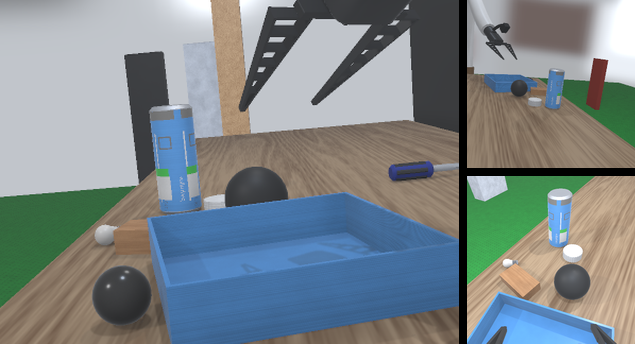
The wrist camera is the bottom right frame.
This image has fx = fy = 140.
Determine the lateral and vertical displacement of the end effector required to align it with the can in the gripper frame. I need it in m. Tell me briefly.
Slide 0.030 metres right and 0.112 metres up.

What's the planar correction from the current tool axis to the bulb (m)? Tell me briefly.
0.084 metres left and 0.009 metres up.

Looking at the image, how far left or right of the fingertips is the ball (m)? Tell me briefly.
Probably 0.043 metres right.

How should I move, left or right, to get my gripper in line with the cap? Tell me briefly.
Right.

